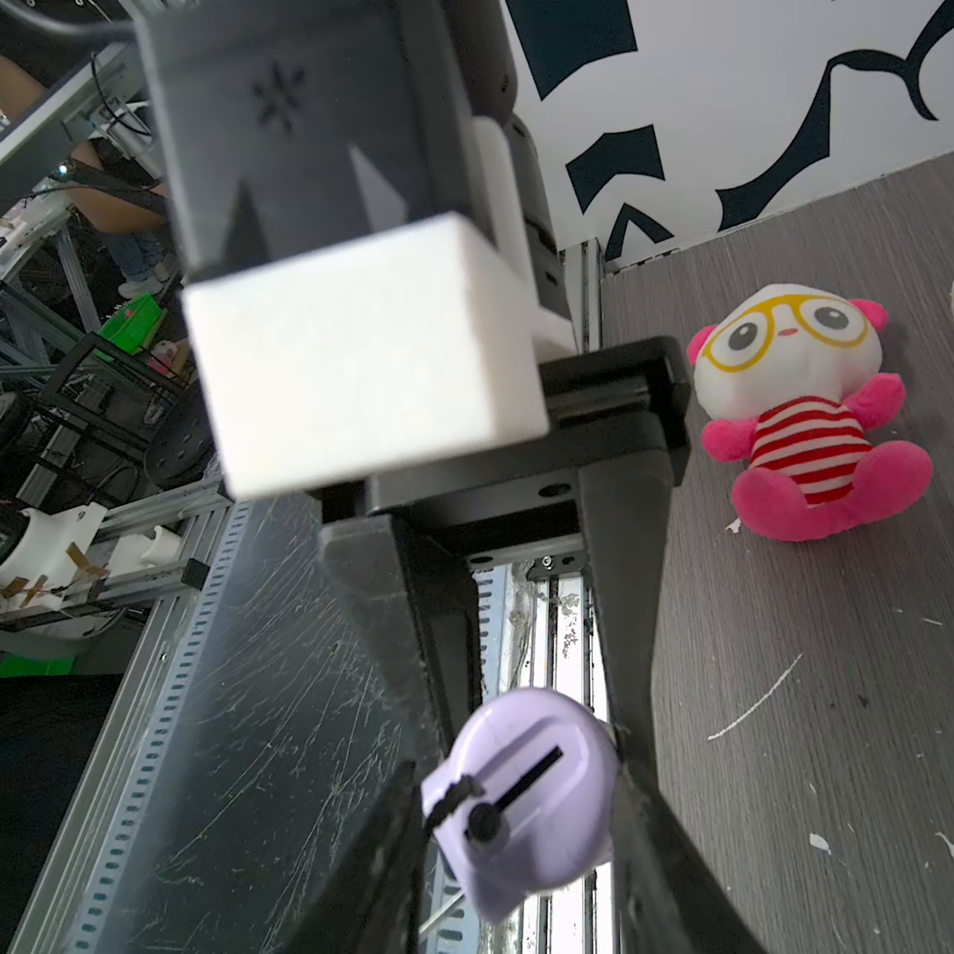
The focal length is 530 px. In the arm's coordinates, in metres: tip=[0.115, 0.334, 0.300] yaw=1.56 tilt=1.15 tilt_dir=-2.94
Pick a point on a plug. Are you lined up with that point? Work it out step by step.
Plug: at (480, 820)
Where the gripper would land if lowered vertically: (558, 796)
Gap right in the picture ≈ -0.014 m
Gap up in the picture ≈ -0.004 m
Picture right, in the arm's axes = (cos(yaw), sin(yaw)) = (cos(1.56), sin(1.56)) = (0.011, 1.000)
Picture up, in the arm's axes = (-sin(yaw), cos(yaw)) = (-1.000, 0.011)
Move = gap right * picture right + gap up * picture up = -0.014 * (0.011, 1.000) + (-0.004) * (-1.000, 0.011) = (0.004, -0.014) m
Goal = tip + move = (0.115, 0.334) + (0.004, -0.014) = (0.119, 0.320) m
Distance to move = sqrt(0.004^2 + (-0.014)^2) = 0.015 m
Lined up (within 0.02 m)? 0.015 < 0.02, so yes
